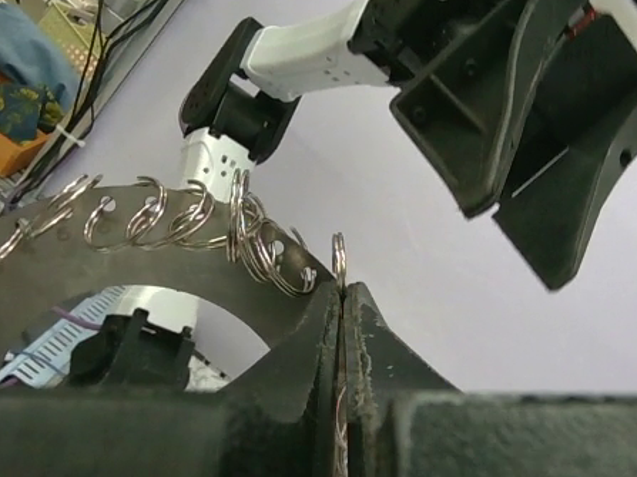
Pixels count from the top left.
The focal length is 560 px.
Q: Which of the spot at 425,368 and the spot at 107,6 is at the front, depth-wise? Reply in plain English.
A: It looks like the spot at 425,368 is nearer.
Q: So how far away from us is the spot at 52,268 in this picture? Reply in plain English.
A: Around 14.9 cm.
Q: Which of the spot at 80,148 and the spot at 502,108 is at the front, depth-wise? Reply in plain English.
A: The spot at 502,108 is closest.
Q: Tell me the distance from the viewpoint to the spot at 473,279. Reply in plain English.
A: The camera is 79.8 cm from the spot at 473,279.
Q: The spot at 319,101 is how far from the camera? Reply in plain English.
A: Around 74.4 cm.
